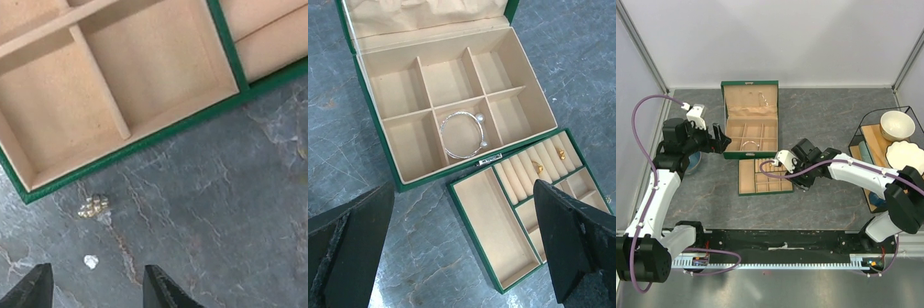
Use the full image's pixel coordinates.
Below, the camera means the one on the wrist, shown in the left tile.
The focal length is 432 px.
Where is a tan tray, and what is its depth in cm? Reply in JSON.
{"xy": [44, 117], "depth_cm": 16.7}
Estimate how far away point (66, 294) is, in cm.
20.5
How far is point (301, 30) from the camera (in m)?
0.141
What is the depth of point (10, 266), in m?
0.199
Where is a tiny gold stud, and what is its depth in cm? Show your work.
Position in the image: (95, 207)
Edge pixels: (77, 215), (107, 198)
Apparent span = sqrt((107 - 77)**2 + (215 - 198)**2) = 34 px
Real span ~ 1.5 cm
Depth = focal length * real span / apparent span = 432 * 1.5 / 34 = 19.1 cm
